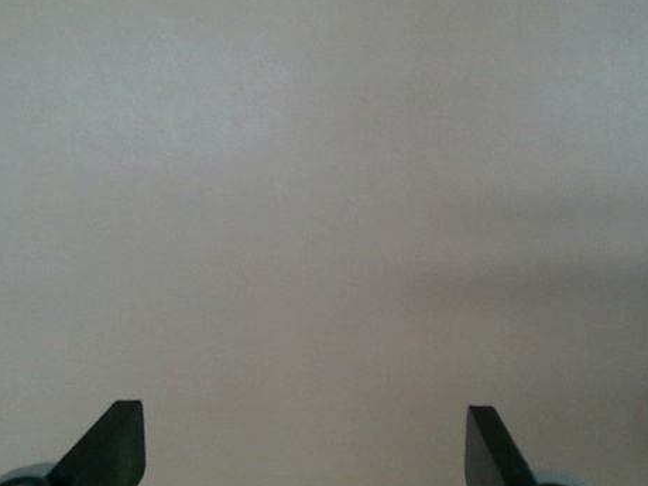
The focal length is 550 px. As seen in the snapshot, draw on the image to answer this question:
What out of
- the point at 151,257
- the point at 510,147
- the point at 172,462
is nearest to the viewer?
the point at 510,147

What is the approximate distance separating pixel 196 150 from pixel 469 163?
12.25 inches

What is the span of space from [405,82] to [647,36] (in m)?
0.269

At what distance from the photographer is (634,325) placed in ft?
2.086

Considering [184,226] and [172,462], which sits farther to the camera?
[172,462]

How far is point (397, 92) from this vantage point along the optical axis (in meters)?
0.604

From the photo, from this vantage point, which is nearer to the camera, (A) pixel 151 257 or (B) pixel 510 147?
(B) pixel 510 147

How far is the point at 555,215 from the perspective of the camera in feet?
2.030

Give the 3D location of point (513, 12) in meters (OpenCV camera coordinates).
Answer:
(0.207, -0.253, 0.582)

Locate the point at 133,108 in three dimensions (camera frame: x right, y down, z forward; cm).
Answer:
(-21.7, -15.4, 62.3)

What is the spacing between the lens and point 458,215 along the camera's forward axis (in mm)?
625

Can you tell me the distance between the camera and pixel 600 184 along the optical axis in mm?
609

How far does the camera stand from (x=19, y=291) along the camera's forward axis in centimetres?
67.0

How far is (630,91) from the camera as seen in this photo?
1.934 feet

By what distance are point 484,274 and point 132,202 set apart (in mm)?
421

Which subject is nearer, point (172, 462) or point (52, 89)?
point (52, 89)

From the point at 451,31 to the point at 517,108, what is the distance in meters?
0.112

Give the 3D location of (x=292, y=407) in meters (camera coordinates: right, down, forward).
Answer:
(-0.038, 0.201, 0.677)

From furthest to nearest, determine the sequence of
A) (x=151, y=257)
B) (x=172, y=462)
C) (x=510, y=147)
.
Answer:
1. (x=172, y=462)
2. (x=151, y=257)
3. (x=510, y=147)

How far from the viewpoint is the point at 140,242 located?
0.651 metres

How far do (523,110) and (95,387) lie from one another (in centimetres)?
60.8

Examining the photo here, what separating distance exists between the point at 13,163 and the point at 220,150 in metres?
0.246

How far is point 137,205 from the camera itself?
2.111 ft
